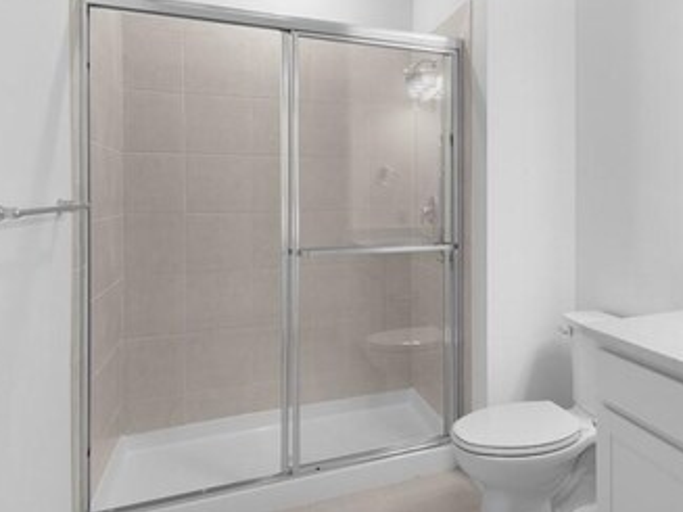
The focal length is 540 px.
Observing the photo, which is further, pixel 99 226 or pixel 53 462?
pixel 99 226

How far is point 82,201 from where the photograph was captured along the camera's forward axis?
2.17 metres

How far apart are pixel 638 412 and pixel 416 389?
150cm

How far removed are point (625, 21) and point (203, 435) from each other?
2.63 metres

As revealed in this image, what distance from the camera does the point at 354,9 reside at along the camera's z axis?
3014 millimetres

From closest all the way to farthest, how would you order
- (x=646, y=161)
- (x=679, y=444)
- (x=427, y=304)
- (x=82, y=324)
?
(x=679, y=444), (x=646, y=161), (x=82, y=324), (x=427, y=304)

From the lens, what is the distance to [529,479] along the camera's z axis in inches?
66.9

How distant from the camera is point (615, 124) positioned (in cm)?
193

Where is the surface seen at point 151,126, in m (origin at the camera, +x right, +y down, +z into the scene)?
(-0.80, -0.59, 2.64)

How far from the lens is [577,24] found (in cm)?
214

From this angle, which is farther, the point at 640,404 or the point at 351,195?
the point at 351,195

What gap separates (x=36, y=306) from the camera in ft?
5.62

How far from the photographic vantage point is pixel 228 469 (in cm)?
252

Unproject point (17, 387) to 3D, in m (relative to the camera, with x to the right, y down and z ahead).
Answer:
(-0.75, 0.31, 1.57)

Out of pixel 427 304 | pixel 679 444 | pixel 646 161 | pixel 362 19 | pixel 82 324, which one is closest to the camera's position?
pixel 679 444

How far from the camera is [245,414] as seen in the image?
9.30 feet

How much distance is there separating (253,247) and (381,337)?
73cm

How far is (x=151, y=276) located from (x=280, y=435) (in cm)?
94

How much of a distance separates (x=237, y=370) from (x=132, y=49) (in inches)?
59.1

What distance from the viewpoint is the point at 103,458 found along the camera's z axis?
2.43m

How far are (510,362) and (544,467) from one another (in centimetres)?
61

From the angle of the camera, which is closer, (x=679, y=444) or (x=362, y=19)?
(x=679, y=444)

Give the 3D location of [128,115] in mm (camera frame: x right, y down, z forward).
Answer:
(-880, -626, 2603)
